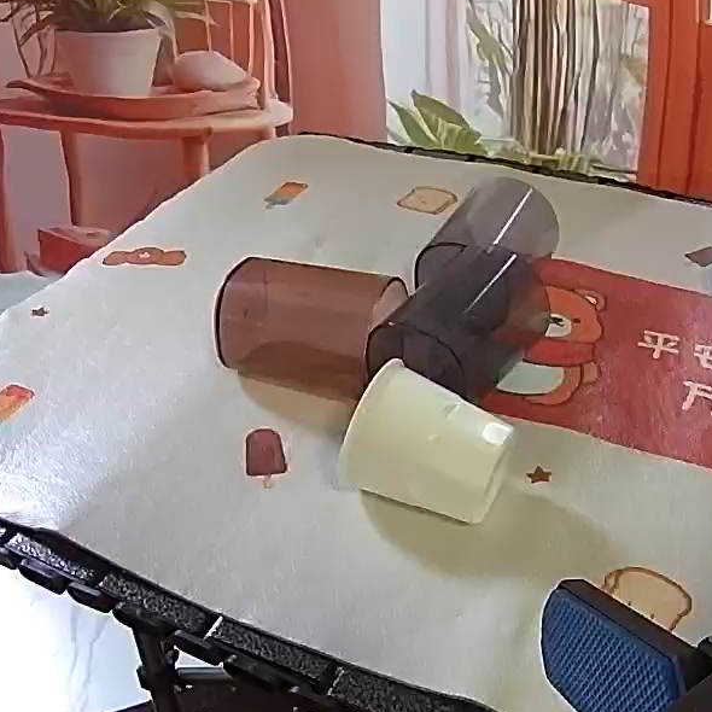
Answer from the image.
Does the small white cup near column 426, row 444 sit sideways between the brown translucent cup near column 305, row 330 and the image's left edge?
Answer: no
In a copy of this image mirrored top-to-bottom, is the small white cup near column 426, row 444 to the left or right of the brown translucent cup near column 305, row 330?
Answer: right
